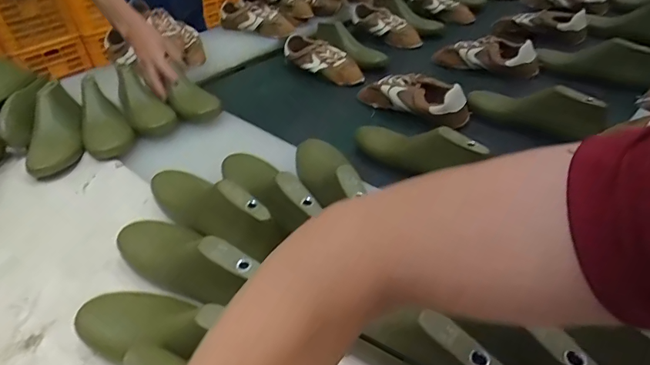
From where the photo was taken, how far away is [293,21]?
128.4 centimetres

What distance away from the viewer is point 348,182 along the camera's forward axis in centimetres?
51.8

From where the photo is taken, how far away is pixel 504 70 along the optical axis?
1.080 m

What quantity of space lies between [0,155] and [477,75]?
105.2 cm

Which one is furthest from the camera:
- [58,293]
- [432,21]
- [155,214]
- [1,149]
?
[432,21]

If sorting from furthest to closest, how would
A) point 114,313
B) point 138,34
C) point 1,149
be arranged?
point 138,34
point 1,149
point 114,313

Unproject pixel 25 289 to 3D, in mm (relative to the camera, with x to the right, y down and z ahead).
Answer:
(-372, 133, 536)

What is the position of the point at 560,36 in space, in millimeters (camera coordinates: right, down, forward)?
(651, -404, 1196)

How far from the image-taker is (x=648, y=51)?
996mm

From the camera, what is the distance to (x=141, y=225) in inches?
22.02

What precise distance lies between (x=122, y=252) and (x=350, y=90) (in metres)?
0.668

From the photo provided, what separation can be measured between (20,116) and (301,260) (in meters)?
0.789

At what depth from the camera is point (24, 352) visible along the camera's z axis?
0.474 m

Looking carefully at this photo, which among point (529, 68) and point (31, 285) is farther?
point (529, 68)

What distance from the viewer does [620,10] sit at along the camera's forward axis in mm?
1417

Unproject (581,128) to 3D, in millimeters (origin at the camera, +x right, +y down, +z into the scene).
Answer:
(488, -103, 823)

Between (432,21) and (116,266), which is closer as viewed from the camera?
(116,266)

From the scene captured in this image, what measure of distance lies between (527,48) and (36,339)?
1.061 meters

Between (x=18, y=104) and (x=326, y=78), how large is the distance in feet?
2.108

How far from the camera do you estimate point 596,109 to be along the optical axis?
772mm

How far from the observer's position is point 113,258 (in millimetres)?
553

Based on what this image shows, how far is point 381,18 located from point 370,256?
1.252 meters

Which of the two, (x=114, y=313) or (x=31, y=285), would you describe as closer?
(x=114, y=313)
